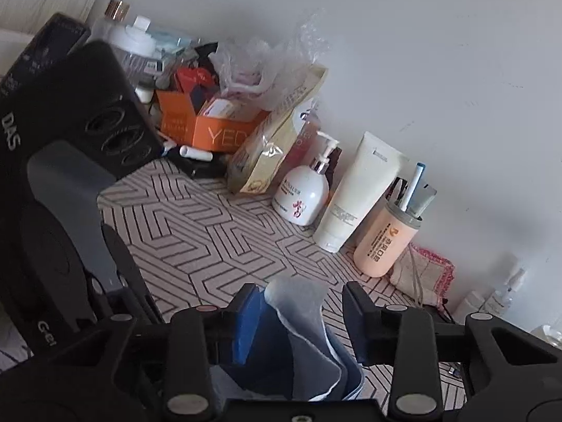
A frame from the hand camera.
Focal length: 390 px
in the frame, does the white tube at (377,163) sit left or right of the orange box at (207,133)? Return JSON. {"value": "right"}
Based on the image, is the white tube more than 100 mm across? Return JSON. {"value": false}
